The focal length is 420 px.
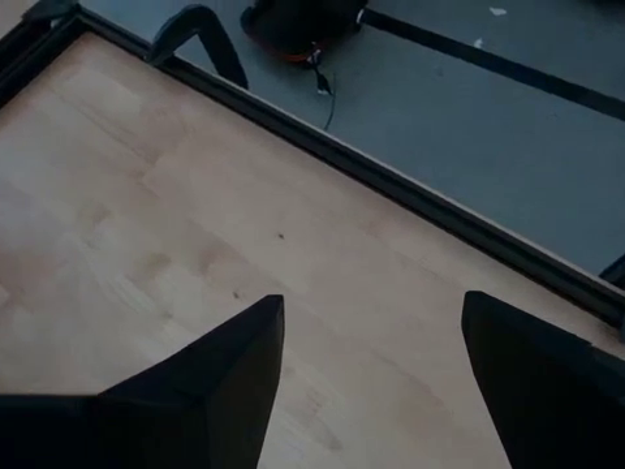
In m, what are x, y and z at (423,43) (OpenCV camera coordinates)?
(0.449, -0.768, 1.684)

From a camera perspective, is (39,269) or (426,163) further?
(426,163)

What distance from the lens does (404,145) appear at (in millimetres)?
1510

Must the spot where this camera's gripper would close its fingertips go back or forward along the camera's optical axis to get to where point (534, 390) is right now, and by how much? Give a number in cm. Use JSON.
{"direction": "back", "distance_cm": 3.7}

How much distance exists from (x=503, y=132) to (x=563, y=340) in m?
1.570

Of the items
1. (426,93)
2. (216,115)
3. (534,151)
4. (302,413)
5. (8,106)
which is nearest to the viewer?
(302,413)

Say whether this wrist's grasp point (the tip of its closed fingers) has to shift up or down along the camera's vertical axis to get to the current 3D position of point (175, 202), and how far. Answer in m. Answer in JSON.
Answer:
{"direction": "up", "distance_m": 0.053}

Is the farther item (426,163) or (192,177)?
(426,163)

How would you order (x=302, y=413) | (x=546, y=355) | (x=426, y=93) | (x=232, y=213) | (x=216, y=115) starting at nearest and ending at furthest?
(x=546, y=355)
(x=302, y=413)
(x=232, y=213)
(x=216, y=115)
(x=426, y=93)

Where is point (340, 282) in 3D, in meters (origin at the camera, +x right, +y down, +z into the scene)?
(0.026, 0.043, 0.388)

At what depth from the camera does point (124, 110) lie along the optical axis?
0.523 meters

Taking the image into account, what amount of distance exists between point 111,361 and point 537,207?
1322 mm

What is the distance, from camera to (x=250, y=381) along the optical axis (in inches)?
3.06

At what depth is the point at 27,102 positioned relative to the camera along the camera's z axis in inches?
22.04

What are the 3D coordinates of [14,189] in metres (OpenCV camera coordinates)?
(-0.347, -0.052, 0.504)

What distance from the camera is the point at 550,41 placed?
5.188ft

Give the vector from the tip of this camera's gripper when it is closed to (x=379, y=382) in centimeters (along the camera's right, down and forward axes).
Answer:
(4.1, 10.3, 24.0)

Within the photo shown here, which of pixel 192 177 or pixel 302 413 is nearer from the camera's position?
pixel 302 413

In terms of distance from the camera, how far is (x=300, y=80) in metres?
1.712

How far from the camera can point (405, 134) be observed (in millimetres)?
1526

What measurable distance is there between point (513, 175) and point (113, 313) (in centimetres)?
133.5

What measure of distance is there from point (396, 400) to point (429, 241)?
0.142 metres

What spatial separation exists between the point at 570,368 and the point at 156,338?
390mm

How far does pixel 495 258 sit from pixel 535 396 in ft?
1.059

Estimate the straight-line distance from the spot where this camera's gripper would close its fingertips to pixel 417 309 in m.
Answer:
0.273

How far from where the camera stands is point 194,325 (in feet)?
1.303

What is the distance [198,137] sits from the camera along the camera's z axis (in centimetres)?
48.5
